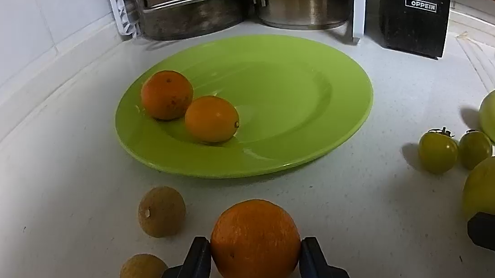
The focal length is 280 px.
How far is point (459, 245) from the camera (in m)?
0.126
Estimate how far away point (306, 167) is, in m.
0.179
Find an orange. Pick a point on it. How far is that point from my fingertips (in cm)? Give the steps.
Where the fingertips would meet: pixel (254, 245), depth: about 13.1 cm
Orange: pixel (253, 241), depth: about 10.8 cm
Forward = object depth - fingertip depth = 10.8 - 13.1 = -2.3 cm
Right of the fingertips: about 0.0 cm
Down from the fingertips: about -0.8 cm
Total distance = sqrt(forward^2 + right^2 + down^2) = sqrt((-2.3)^2 + 0.0^2 + (-0.8)^2) = 2.4 cm
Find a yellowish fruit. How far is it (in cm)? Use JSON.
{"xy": [140, 273], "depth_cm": 11.5}
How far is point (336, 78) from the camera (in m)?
0.230
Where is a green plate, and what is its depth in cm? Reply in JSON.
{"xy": [301, 98], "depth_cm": 22.6}
